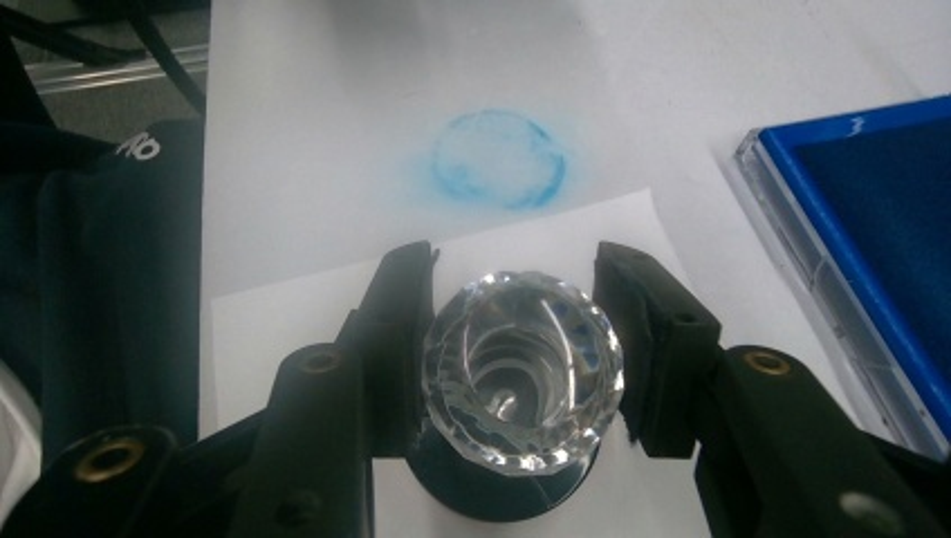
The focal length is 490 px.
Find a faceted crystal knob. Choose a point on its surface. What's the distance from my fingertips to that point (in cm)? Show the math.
Where the fingertips would meet: pixel (513, 297), depth ≈ 11.2 cm
Faceted crystal knob: pixel (523, 362), depth ≈ 7.7 cm
Forward = object depth − fingertip depth = 7.7 − 11.2 = -3.5 cm
Right of the fingertips ≈ -0.1 cm
Down from the fingertips ≈ 0.8 cm
Total distance = √(forward² + right² + down²) = √((-3.5)² + (-0.1)² + 0.8²) = 3.6 cm
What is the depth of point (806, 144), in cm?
16.5
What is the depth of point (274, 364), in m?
0.14
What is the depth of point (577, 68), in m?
0.20
